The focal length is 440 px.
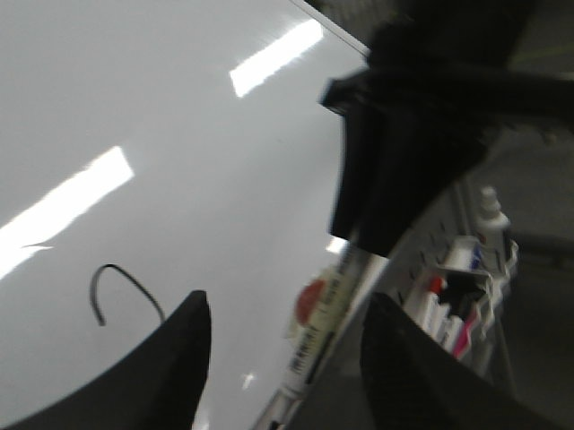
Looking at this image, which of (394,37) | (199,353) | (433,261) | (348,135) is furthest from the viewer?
(433,261)

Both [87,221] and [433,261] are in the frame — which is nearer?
[87,221]

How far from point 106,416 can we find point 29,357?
25.1 centimetres

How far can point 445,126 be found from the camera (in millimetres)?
184

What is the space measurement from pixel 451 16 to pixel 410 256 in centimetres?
43.8

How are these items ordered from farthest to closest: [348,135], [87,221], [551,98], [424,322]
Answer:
[424,322], [87,221], [348,135], [551,98]

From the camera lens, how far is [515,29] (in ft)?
0.590

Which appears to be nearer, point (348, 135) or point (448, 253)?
point (348, 135)

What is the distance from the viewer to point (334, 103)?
245 mm

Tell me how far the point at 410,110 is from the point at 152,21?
39.2 cm

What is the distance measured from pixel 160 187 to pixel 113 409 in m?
0.317

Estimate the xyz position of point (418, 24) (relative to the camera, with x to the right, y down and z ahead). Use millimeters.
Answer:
(54, -71, 184)

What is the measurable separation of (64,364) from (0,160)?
169 millimetres

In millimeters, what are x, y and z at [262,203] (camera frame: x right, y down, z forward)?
(-22, 6, 390)

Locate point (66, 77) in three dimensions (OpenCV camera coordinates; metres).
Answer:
(-0.202, -0.110, 0.408)

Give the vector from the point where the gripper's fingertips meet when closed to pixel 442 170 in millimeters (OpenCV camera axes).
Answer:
(68, -45, 76)

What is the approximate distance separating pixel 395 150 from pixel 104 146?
0.272 meters

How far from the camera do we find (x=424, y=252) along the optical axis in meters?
0.609

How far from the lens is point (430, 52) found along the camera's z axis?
0.599 feet

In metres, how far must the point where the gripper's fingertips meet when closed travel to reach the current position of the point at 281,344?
0.214

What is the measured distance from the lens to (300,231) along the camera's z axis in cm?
38.4

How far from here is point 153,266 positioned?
1.063 ft

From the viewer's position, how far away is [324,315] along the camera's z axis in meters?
0.209

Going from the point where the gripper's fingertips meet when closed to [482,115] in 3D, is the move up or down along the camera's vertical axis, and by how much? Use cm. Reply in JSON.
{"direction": "up", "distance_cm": 6.6}

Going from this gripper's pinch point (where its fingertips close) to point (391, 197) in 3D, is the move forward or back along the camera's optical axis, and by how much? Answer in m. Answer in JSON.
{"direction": "forward", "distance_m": 0.083}

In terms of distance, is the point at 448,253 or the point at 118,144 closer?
the point at 118,144

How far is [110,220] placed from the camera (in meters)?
0.336
